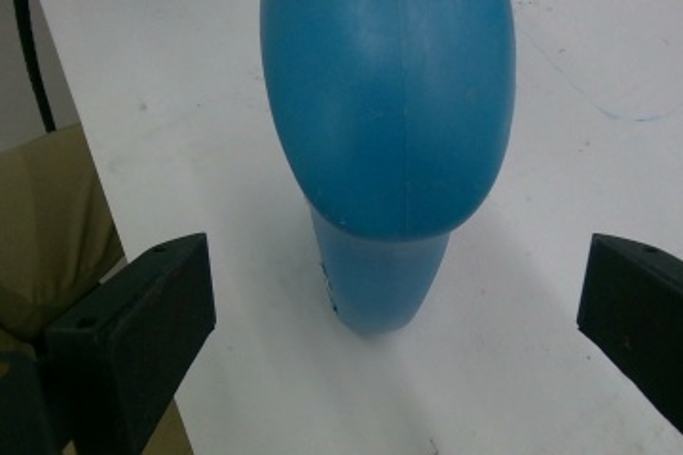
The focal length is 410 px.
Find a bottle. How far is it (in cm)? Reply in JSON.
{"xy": [386, 143], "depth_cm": 7.3}
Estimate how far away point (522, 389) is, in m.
0.204
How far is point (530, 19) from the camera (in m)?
0.300
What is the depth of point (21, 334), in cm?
39.9
